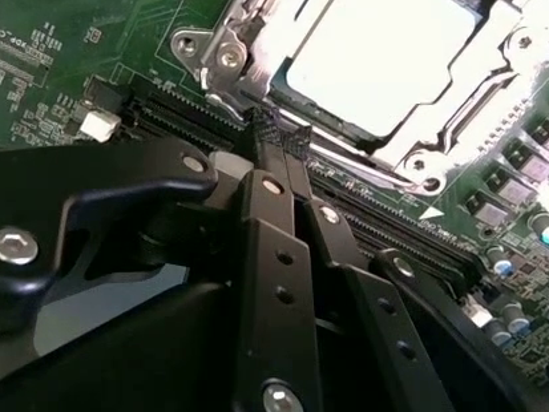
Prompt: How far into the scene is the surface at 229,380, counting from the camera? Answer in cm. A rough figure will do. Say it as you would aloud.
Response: Seven centimetres.

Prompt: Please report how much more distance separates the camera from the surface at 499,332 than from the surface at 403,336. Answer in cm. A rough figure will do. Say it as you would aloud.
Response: Thirteen centimetres.

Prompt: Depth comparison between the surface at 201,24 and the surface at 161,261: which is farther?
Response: The surface at 201,24.

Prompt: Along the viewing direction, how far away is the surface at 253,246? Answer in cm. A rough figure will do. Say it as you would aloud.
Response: Nine centimetres.

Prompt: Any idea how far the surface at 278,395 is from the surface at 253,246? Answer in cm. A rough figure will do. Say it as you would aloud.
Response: Three centimetres.

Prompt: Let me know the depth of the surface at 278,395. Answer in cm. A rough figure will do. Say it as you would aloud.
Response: Seven centimetres.

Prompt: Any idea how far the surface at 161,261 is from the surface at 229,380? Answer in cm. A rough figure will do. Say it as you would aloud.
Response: Five centimetres.

